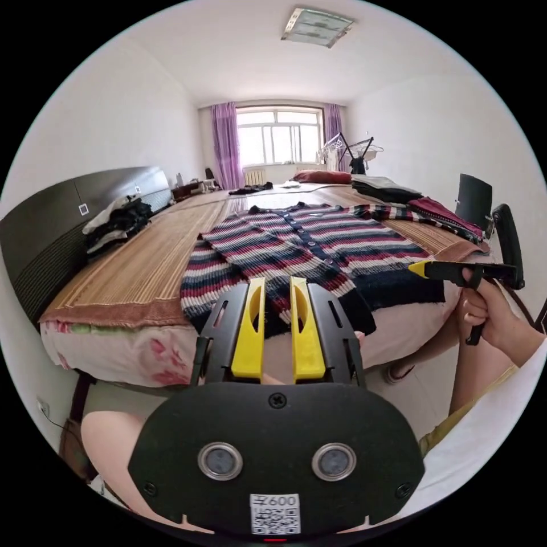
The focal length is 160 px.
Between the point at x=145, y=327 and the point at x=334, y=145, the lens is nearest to the point at x=145, y=327.
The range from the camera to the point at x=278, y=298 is 30.0 cm.
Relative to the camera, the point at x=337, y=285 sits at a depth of 32.6 cm.
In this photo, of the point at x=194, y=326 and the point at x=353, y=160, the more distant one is the point at x=353, y=160.
